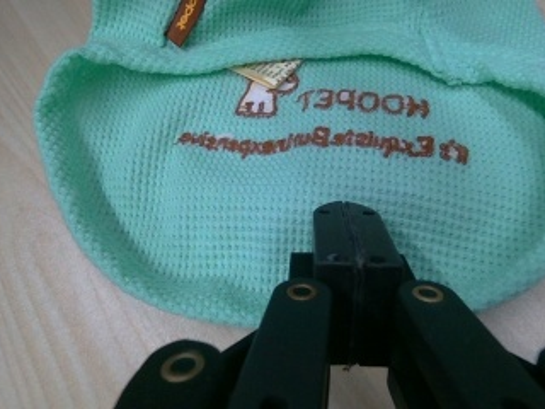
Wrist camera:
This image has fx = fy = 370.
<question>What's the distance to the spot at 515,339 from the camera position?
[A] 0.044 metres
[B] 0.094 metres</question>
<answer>B</answer>
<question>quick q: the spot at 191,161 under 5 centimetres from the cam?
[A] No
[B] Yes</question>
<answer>A</answer>
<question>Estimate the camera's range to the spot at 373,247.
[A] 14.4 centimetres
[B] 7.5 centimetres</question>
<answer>B</answer>
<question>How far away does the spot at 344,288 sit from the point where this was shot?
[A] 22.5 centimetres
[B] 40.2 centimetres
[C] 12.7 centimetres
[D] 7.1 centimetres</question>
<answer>D</answer>
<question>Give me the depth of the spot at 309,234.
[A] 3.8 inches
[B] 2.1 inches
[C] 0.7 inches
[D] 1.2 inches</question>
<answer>A</answer>
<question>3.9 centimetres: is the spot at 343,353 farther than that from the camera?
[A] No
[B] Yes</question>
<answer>B</answer>
